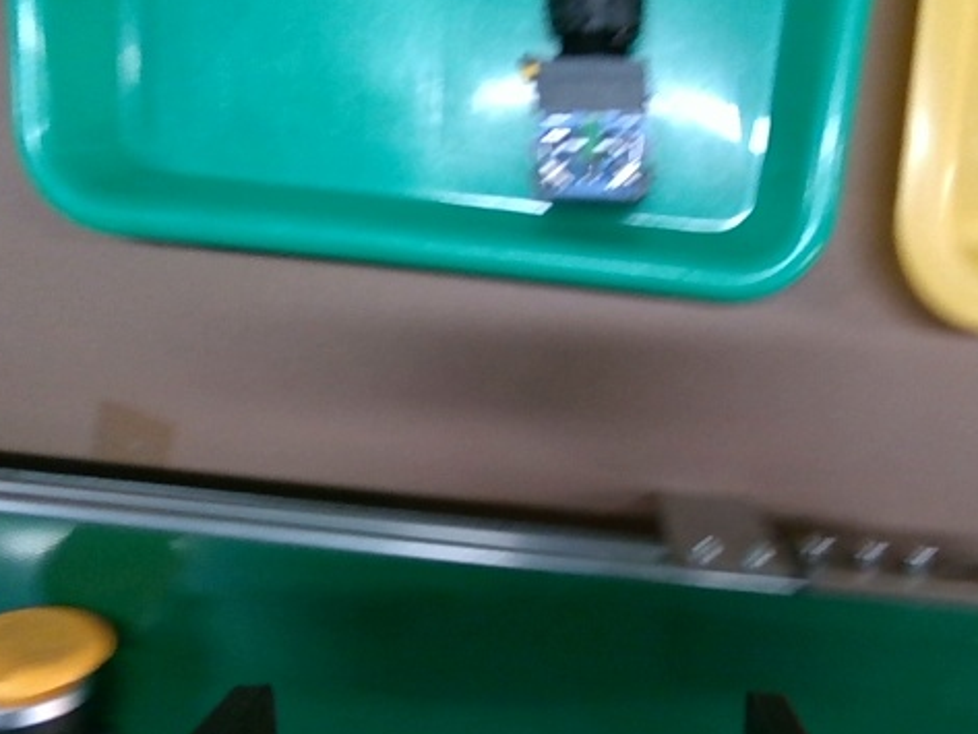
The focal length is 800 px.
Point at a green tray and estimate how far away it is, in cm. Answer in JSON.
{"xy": [304, 87], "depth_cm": 26.0}
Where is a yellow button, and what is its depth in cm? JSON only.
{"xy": [19, 656], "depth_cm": 21.4}
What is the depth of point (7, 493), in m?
0.23
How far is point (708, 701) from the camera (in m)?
0.23
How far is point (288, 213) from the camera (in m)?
0.25
